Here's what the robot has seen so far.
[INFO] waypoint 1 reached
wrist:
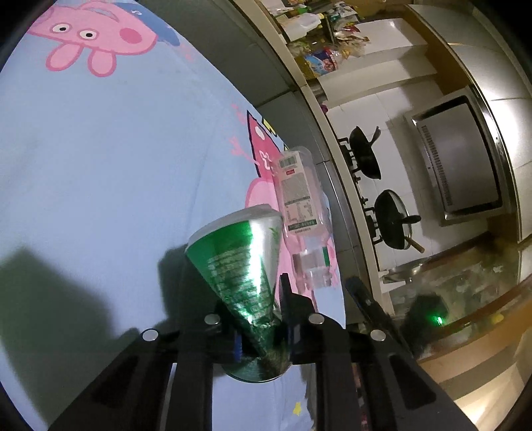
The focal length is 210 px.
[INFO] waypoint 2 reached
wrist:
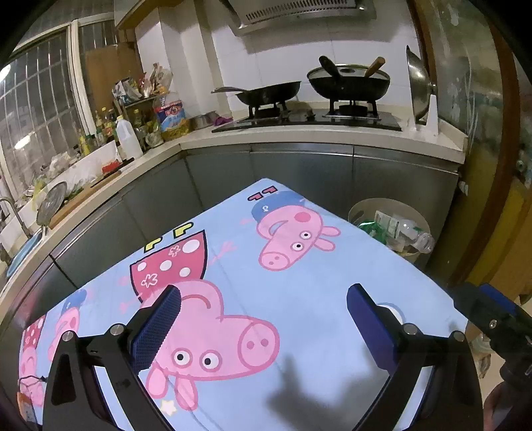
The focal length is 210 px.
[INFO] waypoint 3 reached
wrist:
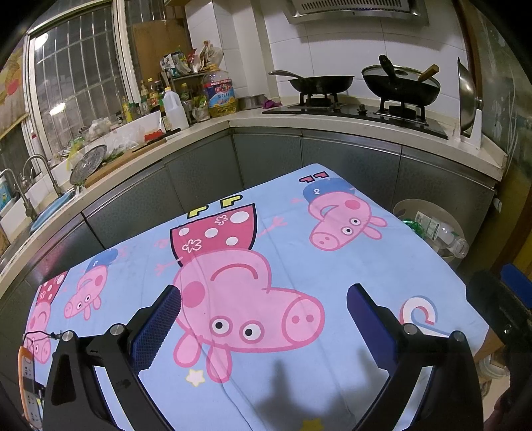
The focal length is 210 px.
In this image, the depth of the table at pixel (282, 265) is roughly 33.4cm.
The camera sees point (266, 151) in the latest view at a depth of 87.3cm.
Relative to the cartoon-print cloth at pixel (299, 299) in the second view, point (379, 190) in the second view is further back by 28.7cm.
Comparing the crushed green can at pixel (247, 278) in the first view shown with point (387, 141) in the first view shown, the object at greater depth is point (387, 141) in the first view shown.
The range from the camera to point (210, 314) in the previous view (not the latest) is 29.6cm.
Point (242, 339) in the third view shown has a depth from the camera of 25.0cm.
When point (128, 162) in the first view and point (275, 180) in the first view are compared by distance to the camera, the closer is point (128, 162) in the first view.
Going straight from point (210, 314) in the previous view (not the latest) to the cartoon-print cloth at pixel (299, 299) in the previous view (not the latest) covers 14.3cm.
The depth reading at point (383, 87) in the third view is 48.8cm.
